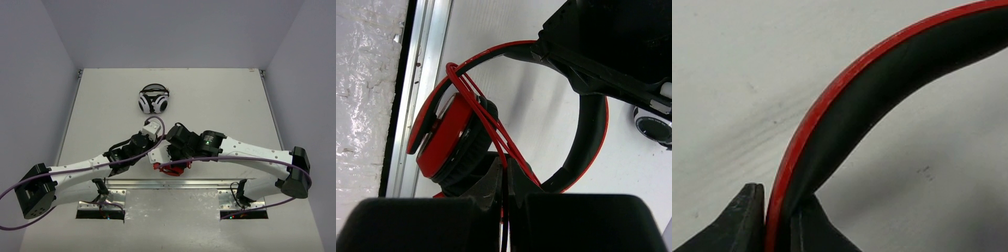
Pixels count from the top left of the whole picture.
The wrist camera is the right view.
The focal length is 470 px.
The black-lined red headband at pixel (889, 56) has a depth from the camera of 121mm.
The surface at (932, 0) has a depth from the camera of 294mm.
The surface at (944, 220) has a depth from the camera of 260mm.
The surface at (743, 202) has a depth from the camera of 127mm.
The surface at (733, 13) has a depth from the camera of 276mm.
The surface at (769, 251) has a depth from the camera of 115mm.
